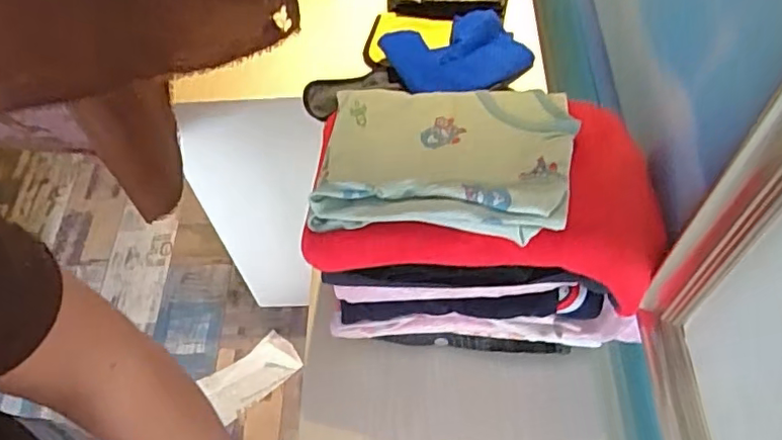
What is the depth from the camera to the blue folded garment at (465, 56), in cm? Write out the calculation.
Edge pixels: (397, 79), (526, 46)
Physical size across the line of sight ≈ 17.2 cm
Apparent size = √((526 - 397)² + (79 - 46)²) = 133 px
Focal length ≈ 590 px
Depth = focal length · physical size / apparent size = 590 · 17.2 / 133 = 76.3 cm
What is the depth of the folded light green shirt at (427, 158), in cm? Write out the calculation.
Edge pixels: (323, 158), (570, 174)
Physical size across the line of sight ≈ 20.6 cm
Apparent size = √((570 - 323)² + (174 - 158)²) = 248 px
Depth = focal length · physical size / apparent size = 590 · 20.6 / 248 = 49.0 cm
